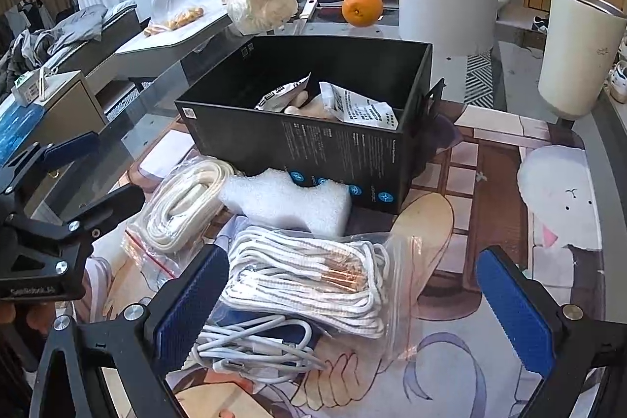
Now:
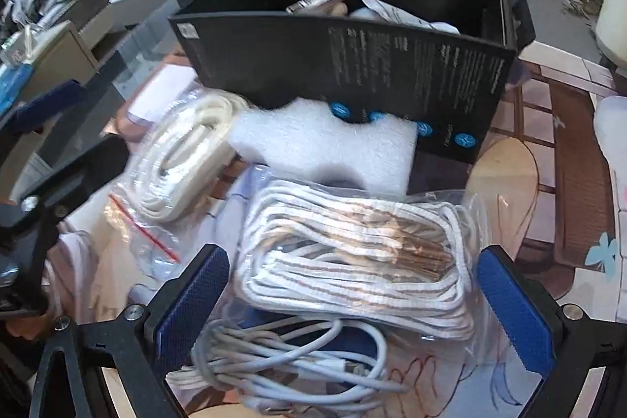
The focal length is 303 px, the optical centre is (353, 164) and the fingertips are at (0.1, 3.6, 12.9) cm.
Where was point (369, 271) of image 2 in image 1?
[306, 285]
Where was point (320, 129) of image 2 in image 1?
[281, 191]
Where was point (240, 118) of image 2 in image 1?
[227, 181]
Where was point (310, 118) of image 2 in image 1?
[275, 183]
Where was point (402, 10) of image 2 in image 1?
[354, 92]
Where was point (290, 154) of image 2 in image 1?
[260, 208]
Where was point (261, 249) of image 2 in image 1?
[237, 269]
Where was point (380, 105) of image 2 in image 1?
[323, 173]
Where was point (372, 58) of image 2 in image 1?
[311, 141]
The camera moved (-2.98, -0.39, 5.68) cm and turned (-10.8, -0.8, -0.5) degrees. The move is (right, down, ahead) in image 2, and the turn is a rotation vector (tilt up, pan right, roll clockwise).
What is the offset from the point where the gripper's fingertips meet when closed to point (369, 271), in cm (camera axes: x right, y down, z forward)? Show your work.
Match in image 1: (306, 285)
Lens distortion: too large to triangulate
Estimated depth ≈ 10.7 cm
Right of the camera = (x - centre x) * depth / focal length = (369 - 353) * 10.7 / 303 = 0.6 cm
Down from the camera = (y - centre y) * depth / focal length = (271 - 164) * 10.7 / 303 = 3.8 cm
From the fingertips = (right, down, depth) - fingertips = (0.6, 3.8, 10.7) - (0.1, 3.6, 12.9) = (0.5, 0.2, -2.2) cm
If I closed now, would that point be between the fingertips? yes
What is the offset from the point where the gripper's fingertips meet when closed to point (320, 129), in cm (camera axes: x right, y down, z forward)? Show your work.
Match in image 1: (281, 191)
Lens distortion: small
Corrected for the turn = (281, 191) rotated by (10.8, 0.8, 0.5) degrees = (285, 133)
Parallax in x = 285 - 320 = -35 px
Pixels from centre = 285 - 353 = -68 px
Depth = (focal length * move right - pixels from centre * move ahead) / parallax = (303 * (-2.98) - (-68) * 5.68) / (-35) = (-902.94 - (-386.24)) / (-35) = -516.7 / (-35) = 14.8 cm
Right of the camera = (x - centre x) * depth / focal length = (320 - 353) * 14.8 / 303 = -1.6 cm
Down from the camera = (y - centre y) * depth / focal length = (129 - 164) * 14.8 / 303 = -1.7 cm
From the fingertips = (right, down, depth) - fingertips = (-1.6, -1.7, 14.8) - (0.1, 3.6, 12.9) = (-1.7, -5.3, 1.9) cm
If I closed now, would that point be between the fingertips? no
